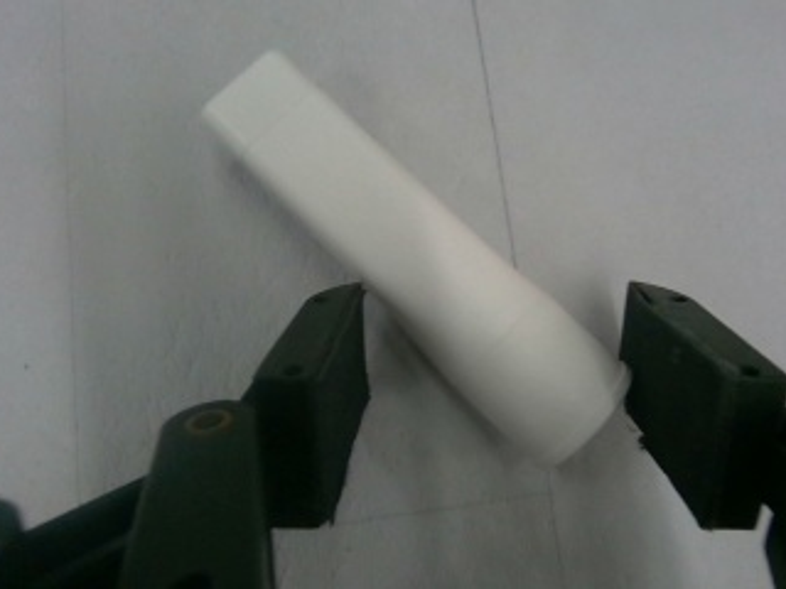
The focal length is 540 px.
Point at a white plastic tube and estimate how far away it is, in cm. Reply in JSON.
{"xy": [509, 349], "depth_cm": 8.9}
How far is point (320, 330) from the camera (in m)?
0.08
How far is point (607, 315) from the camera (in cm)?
11.3
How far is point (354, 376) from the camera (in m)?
0.08
